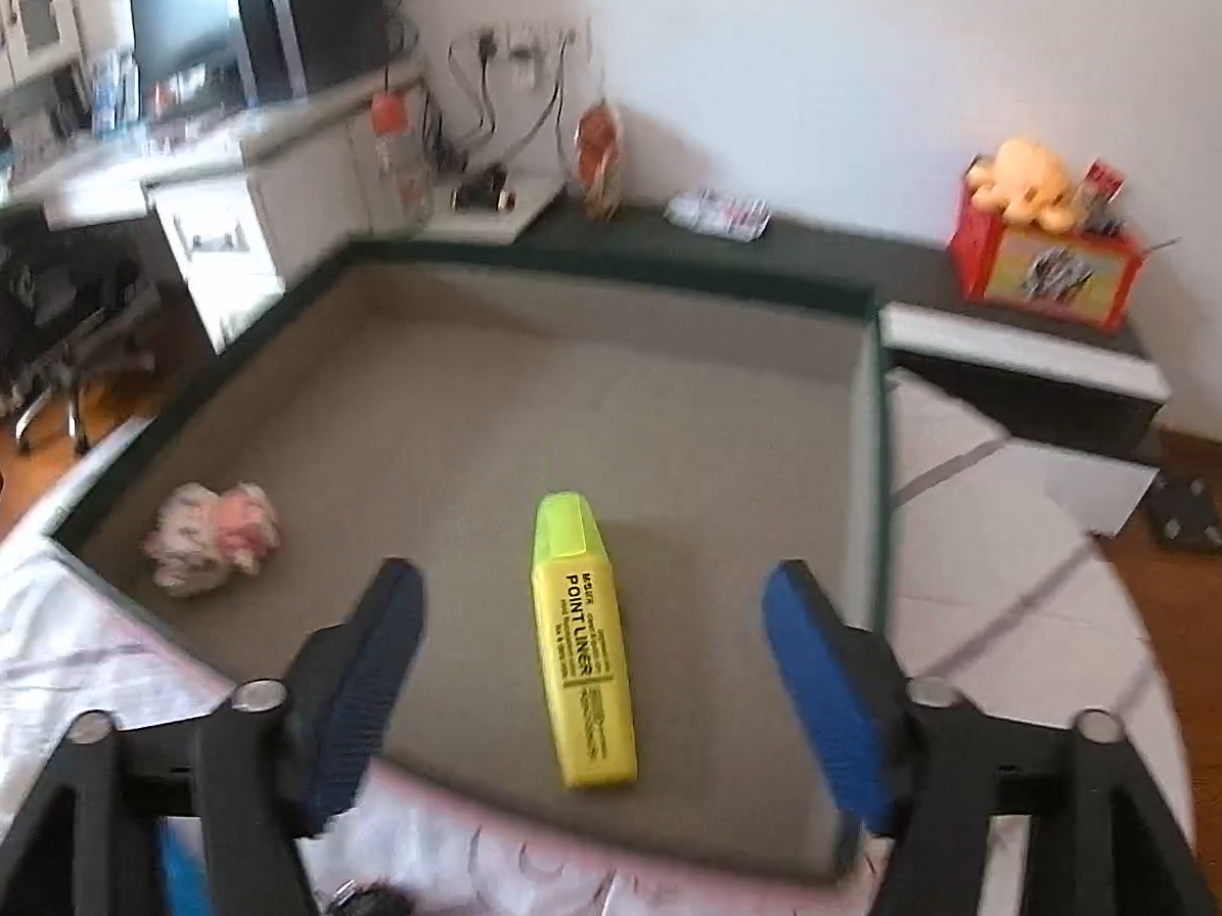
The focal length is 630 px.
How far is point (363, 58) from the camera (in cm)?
103.2
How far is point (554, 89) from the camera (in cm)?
112.9
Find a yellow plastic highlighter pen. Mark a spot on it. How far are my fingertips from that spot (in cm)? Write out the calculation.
Where the fingertips would meet: at (595, 585), depth ≈ 12.9 cm
Yellow plastic highlighter pen: at (580, 654), depth ≈ 18.0 cm
Ahead = object depth − fingertip depth = 18.0 − 12.9 = 5.1 cm
Right of the fingertips ≈ -0.4 cm
Down from the fingertips ≈ 3.7 cm
Total distance = √(ahead² + right² + down²) = √(5.1² + (-0.4)² + 3.7²) = 6.3 cm
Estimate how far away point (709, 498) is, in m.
0.243
